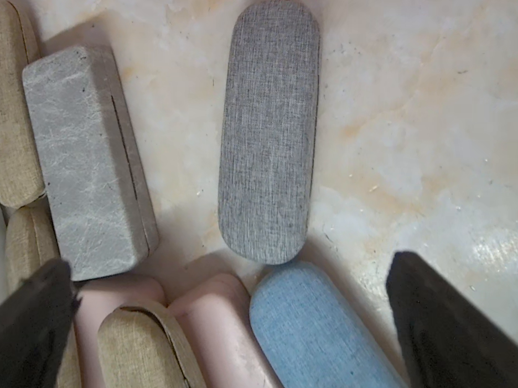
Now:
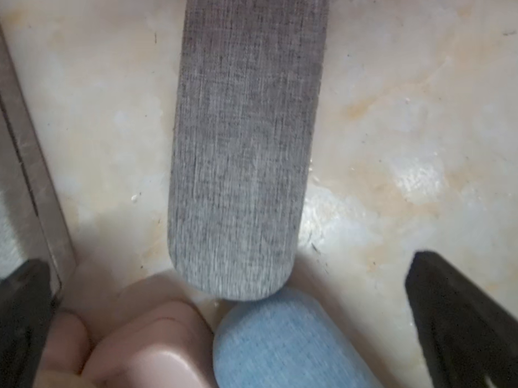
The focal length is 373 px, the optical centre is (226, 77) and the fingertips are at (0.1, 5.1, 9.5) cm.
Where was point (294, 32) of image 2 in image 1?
[292, 73]
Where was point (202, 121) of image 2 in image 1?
[238, 131]
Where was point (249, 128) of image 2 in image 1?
[266, 135]
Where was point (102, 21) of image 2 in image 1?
[180, 72]
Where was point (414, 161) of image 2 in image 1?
[399, 169]
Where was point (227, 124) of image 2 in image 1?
[252, 132]
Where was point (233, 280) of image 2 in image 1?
[260, 245]
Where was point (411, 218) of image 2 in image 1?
[401, 214]
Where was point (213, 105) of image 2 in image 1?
[244, 121]
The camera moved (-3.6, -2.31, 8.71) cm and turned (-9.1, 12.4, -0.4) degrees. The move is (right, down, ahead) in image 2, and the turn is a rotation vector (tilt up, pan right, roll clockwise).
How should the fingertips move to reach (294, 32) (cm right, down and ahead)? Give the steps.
In image 1: (292, 73)
Lens distortion: small
With the camera's turn undone = (292, 73) rotated by (9.1, -12.4, 0.4) degrees = (211, 14)
Disparity in x = 211 - 294 = -83 px
Pixels from centre = 211 - 226 = -15 px
Depth = (focal length × move right - pixels from centre × move ahead) / disparity = (373 × (-3.6) - (-15) × 8.71) / (-83) = (-1342.8 - (-130.65)) / (-83) = -1212.15 / (-83) = 14.6 cm
Right of the camera ≈ 2.7 cm
Down from the camera ≈ -1.6 cm
Offset = (right, down, depth) - fingertips = (2.7, -1.6, 14.6) - (0.1, 5.1, 9.5) = (2.6, -6.7, 5.1) cm
If I closed now, would that point be between the fingertips? no
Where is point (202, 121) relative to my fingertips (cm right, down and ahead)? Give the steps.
In image 1: (238, 131)
Lens distortion: small
With the camera's turn undone = (238, 131) rotated by (9.1, -12.4, 0.4) degrees = (156, 71)
Disparity in y = 71 - 121 = -50 px
Pixels from centre = 71 - 77 = -6 px
Depth = (focal length × move down - pixels from centre × move ahead) / disparity = (373 × (-2.31) - (-6) × 8.71) / (-50) = (-861.63 - (-52.26)) / (-50) = -809.37 / (-50) = 16.2 cm
Right of the camera = (x - centre x) × depth / focal length = (202 - 226) × 16.2 / 373 = -1.0 cm
Down from the camera = (y - centre y) × depth / focal length = (121 - 77) × 16.2 / 373 = 1.9 cm
Offset = (right, down, depth) - fingertips = (-1.0, 1.9, 16.2) - (0.1, 5.1, 9.5) = (-1.1, -3.2, 6.7) cm
If I closed now, would that point be between the fingertips? no
